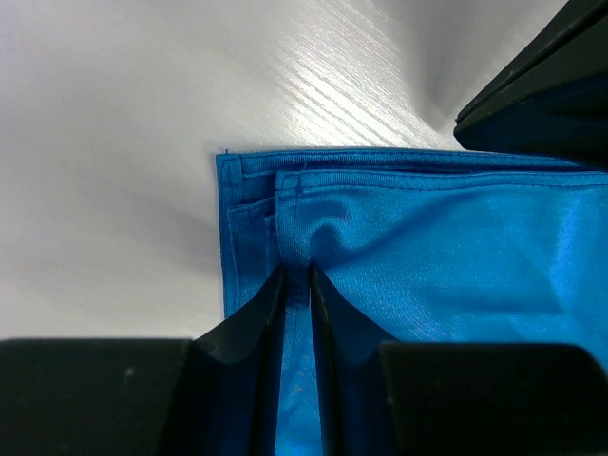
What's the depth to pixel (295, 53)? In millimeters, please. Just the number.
117

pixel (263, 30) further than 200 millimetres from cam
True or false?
false

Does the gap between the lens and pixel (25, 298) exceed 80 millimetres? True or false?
true

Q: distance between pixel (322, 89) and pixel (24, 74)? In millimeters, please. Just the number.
90

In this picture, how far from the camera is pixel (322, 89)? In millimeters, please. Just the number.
123

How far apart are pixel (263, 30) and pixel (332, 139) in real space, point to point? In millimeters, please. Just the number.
41

